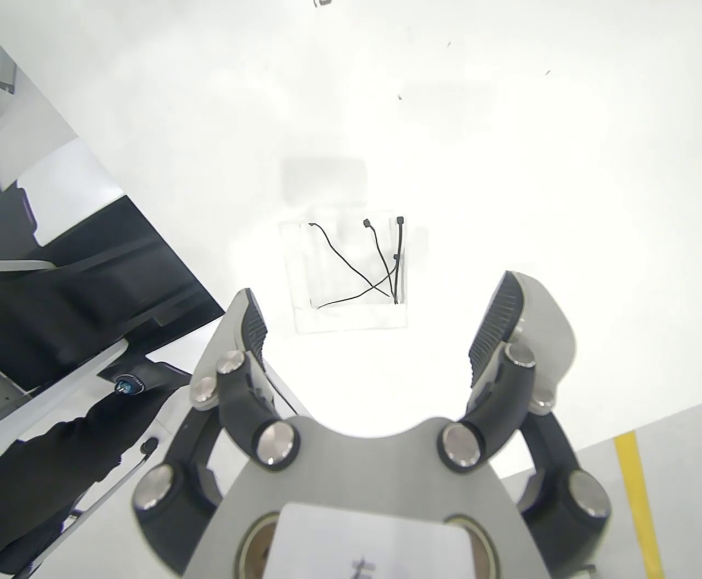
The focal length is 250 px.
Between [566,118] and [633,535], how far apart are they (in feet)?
8.200

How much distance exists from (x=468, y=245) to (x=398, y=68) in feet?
0.498

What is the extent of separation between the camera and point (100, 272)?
1.636ft

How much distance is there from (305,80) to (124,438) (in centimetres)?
89.3

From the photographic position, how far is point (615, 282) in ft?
0.777

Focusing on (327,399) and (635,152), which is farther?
(327,399)

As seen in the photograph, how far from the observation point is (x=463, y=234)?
0.222 meters

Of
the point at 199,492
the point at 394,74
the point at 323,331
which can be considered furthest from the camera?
the point at 323,331

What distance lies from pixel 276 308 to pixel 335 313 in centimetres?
6.0

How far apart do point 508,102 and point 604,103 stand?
0.245 ft

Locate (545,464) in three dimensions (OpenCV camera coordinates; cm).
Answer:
(4.9, 5.4, 6.8)

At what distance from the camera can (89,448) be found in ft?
1.716

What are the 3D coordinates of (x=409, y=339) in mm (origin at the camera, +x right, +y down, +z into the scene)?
(40, 73, 260)

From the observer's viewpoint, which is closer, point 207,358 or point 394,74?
point 207,358

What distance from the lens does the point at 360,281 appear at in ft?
0.781

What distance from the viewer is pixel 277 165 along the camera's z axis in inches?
7.99

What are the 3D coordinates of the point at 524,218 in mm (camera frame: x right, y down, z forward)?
(136, -47, 217)

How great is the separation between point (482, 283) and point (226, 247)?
24.6cm

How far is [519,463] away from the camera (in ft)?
1.045

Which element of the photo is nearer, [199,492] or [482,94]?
[199,492]

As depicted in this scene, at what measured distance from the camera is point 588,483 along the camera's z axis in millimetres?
61

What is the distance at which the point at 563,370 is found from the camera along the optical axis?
0.079 m

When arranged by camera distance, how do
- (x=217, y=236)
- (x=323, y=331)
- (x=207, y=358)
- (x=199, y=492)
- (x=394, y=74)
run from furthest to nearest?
1. (x=323, y=331)
2. (x=217, y=236)
3. (x=394, y=74)
4. (x=207, y=358)
5. (x=199, y=492)
